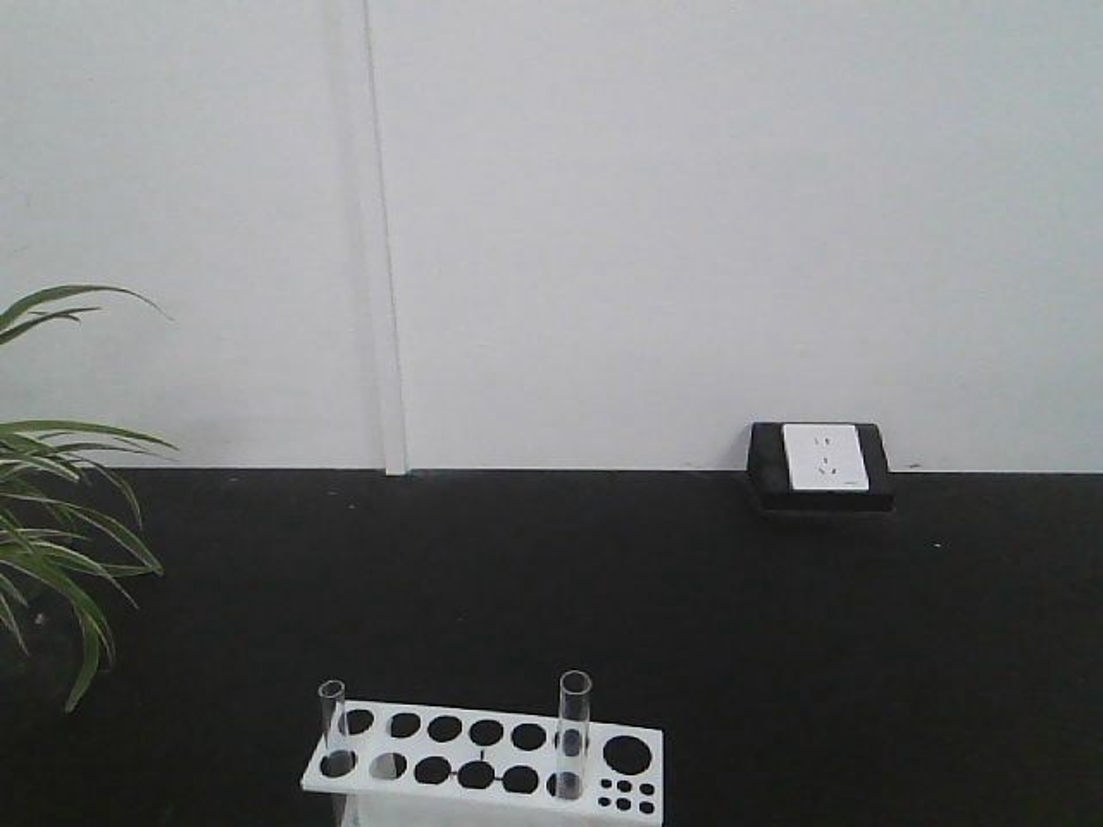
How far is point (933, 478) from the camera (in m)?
1.043
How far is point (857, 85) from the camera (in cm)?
86.6
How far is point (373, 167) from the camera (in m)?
0.894
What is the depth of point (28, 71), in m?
0.868
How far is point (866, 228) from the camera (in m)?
0.930
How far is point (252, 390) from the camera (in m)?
1.025
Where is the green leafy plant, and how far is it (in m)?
(56, 529), 0.681 m
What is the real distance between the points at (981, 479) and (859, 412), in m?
0.175
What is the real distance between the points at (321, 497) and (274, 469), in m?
0.101
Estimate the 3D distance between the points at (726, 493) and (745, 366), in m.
0.152
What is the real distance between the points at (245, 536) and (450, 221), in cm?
41.8
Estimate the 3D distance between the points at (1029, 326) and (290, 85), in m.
0.853
